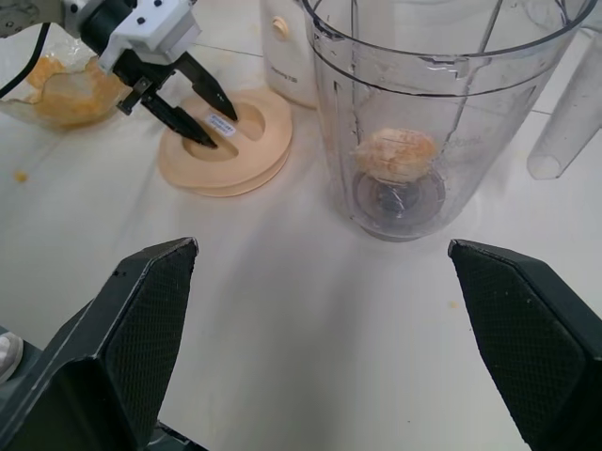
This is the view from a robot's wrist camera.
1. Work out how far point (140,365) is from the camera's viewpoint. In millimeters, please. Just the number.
65
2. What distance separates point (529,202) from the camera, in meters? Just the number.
0.292
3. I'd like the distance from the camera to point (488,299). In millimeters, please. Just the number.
83
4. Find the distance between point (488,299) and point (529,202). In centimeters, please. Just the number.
25.4
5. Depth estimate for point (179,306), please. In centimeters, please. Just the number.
8.3
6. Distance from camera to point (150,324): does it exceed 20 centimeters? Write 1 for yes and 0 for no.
0
